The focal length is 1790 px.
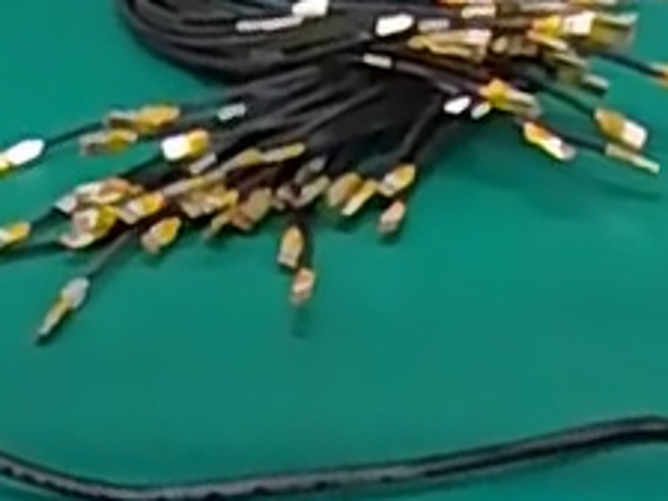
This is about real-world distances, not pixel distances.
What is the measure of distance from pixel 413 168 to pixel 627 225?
95 mm

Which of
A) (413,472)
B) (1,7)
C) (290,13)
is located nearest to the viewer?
(413,472)

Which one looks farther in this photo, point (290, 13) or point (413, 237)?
point (290, 13)

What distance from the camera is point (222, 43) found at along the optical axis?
0.872m

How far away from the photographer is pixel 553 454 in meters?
0.593

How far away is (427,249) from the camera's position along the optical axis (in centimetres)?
72.9

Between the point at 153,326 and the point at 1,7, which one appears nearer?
the point at 153,326

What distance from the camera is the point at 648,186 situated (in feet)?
2.483

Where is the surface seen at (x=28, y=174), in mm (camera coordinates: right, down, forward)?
(-136, -34, 793)

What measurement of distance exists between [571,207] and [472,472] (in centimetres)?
19.5

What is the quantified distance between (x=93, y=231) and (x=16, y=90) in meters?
0.316

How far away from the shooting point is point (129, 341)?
2.208 ft

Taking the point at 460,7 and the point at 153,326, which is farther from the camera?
the point at 460,7

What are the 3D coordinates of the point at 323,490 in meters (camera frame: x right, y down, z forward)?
(-0.003, 0.078, 0.577)

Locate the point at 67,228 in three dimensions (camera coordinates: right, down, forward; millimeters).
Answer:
(-110, -9, 730)

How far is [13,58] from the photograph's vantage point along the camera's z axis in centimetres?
101.9

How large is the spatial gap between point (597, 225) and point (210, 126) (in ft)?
0.559

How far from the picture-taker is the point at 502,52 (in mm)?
783

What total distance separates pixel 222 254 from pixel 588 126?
16.7 cm

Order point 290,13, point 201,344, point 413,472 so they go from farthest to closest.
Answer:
point 290,13
point 201,344
point 413,472

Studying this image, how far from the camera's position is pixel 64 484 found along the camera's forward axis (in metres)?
0.571

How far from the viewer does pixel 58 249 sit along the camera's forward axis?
0.725 meters

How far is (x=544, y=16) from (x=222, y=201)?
162 millimetres
